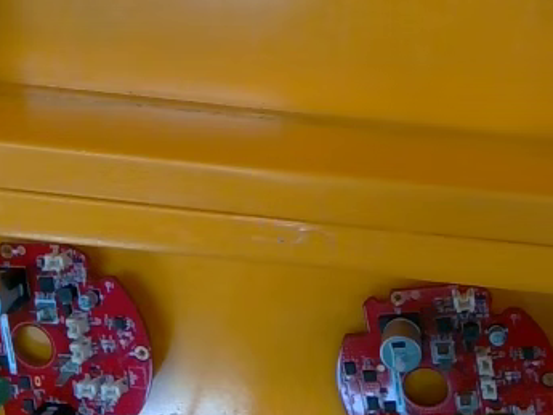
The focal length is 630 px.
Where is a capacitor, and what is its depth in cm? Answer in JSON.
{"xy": [0, 290], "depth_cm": 24.6}
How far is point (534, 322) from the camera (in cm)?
24.9
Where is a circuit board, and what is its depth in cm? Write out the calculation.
Pixel: (476, 358)
Opposite edges: (345, 404), (549, 343)
Size in pixels = √((549 - 345)² + (404 - 343)²) = 213 px
Real size ≈ 8.9 cm
Distance = focal length × real size / size in pixels = 630 × 8.9 / 213 = 26.3 cm
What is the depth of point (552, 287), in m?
0.191
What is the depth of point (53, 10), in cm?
24.1
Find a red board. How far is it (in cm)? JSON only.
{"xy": [119, 337], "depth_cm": 25.5}
